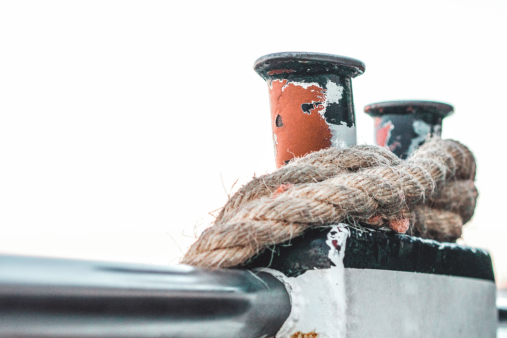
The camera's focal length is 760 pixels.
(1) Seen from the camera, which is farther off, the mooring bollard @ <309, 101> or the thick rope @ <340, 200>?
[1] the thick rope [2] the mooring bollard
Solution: 2
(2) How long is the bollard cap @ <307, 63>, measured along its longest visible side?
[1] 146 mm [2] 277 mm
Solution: 1
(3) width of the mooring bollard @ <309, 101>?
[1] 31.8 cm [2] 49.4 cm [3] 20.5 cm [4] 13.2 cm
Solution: 4
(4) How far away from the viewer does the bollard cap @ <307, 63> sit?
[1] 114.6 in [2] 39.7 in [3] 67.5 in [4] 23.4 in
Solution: 2
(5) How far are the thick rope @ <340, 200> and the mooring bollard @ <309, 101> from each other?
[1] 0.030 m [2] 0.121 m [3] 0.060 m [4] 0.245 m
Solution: 4
